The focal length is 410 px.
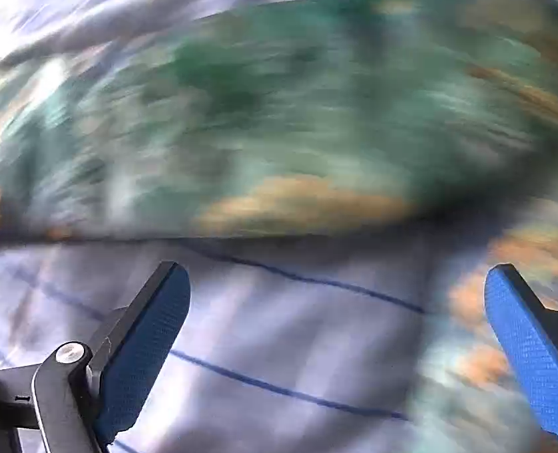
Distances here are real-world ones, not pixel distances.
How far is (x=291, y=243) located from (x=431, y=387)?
9.5cm

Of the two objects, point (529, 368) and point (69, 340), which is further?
point (69, 340)

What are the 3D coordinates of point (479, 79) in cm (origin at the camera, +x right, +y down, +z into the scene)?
(10.8, -7.8, 19.3)

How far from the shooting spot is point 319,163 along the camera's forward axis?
0.615 ft

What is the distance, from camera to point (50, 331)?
0.20 meters

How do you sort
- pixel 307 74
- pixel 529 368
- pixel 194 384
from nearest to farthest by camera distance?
pixel 529 368, pixel 194 384, pixel 307 74

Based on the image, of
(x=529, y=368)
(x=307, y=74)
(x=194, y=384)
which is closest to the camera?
(x=529, y=368)

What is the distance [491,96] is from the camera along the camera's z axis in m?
0.18

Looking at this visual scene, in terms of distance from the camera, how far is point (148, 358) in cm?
9.0

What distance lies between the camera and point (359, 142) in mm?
190

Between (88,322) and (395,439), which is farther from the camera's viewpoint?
(88,322)

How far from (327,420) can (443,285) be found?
0.259 feet

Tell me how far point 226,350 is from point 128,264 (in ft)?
0.23

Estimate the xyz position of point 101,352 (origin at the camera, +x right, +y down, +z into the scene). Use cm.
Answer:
(-3.7, 2.7, 7.7)

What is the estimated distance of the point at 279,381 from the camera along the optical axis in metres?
0.17

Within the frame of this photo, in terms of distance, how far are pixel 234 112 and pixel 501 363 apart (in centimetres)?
17.4

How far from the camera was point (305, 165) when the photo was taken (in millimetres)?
188

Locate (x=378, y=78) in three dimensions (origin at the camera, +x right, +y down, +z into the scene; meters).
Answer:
(0.054, -0.081, 0.212)

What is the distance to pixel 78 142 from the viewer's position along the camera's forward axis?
20.6cm

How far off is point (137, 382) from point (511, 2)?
0.982ft

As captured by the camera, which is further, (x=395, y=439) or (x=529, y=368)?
(x=395, y=439)

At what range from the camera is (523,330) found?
83 mm

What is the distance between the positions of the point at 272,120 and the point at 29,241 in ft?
0.53
